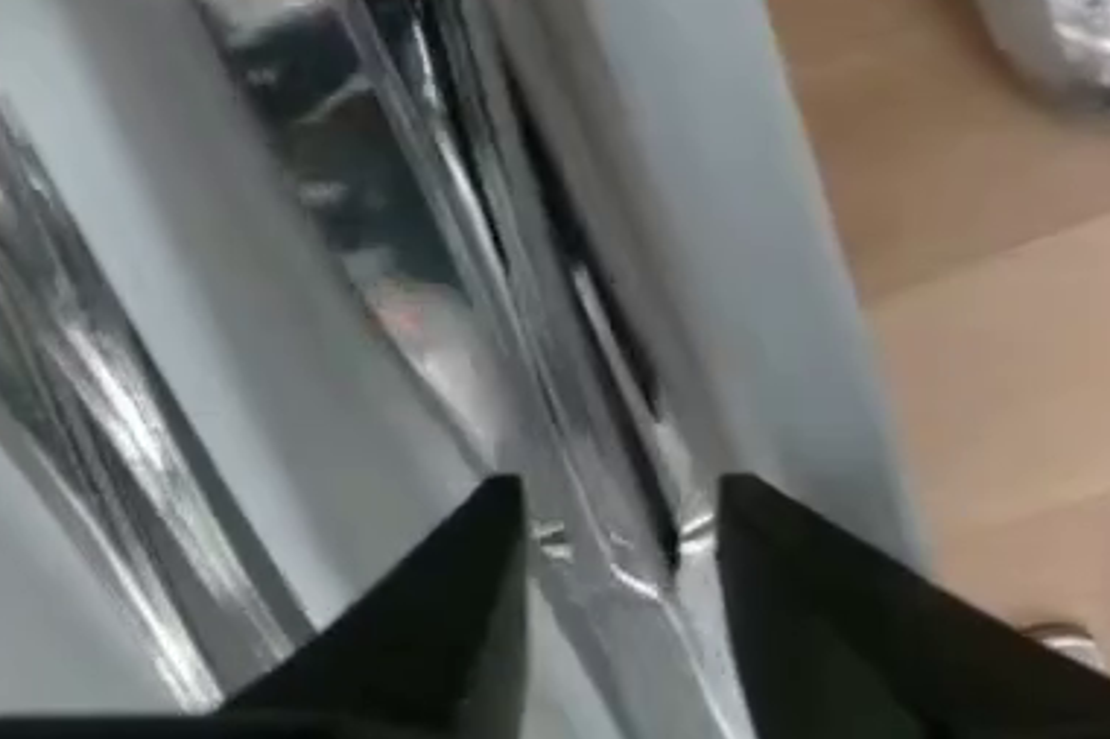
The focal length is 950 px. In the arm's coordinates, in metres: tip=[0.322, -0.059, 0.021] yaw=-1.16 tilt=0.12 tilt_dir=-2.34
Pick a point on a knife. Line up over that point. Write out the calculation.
Knife: at (576, 442)
Going straight down, the gripper lands at: (586, 401)
Gap right in the image ≈ -0.001 m
Gap up in the image ≈ -0.007 m
Image right, in the arm's axes = (cos(yaw), sin(yaw)) = (cos(-1.16), sin(-1.16)) = (0.399, -0.917)
Image up, in the arm's axes = (-sin(yaw), cos(yaw)) = (0.917, 0.399)
Move = gap right × image right + gap up × image up = -0.001 × (0.399, -0.917) + (-0.007) × (0.917, 0.399) = (-0.007, -0.002) m
Goal = tip + move = (0.322, -0.059) + (-0.007, -0.002) = (0.315, -0.061) m
Length of the move = √((-0.007)² + (-0.002)²) = 0.007 m
Lined up to begin with (within 0.02 m)? 0.007 < 0.02, so yes
